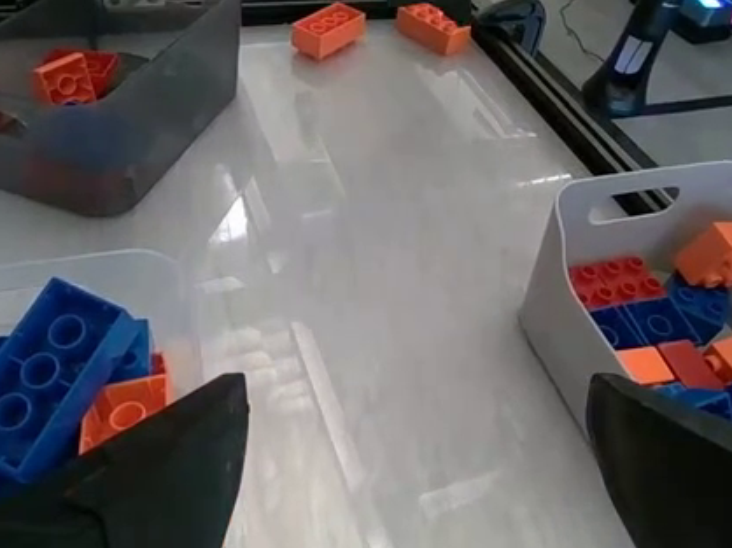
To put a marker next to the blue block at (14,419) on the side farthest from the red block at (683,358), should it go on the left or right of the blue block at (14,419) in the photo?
left
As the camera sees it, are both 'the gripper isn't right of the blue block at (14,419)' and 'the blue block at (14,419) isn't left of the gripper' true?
no
